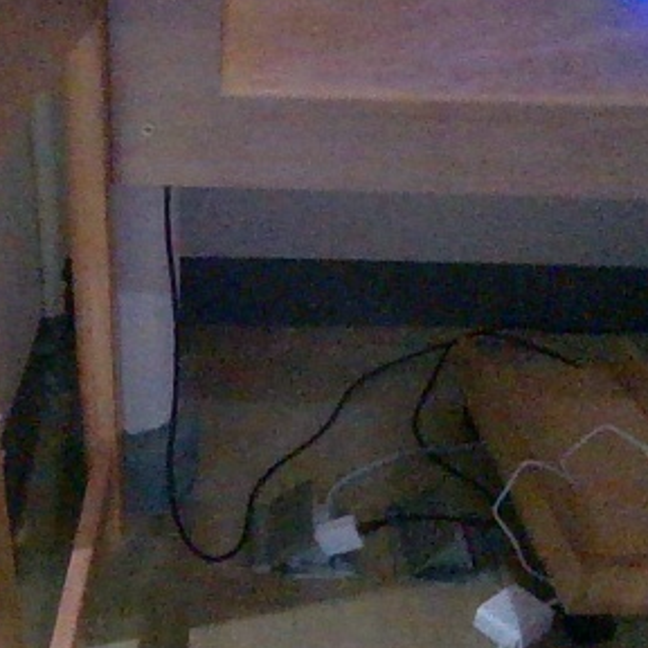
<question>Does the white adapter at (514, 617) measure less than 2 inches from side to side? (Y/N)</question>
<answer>N</answer>
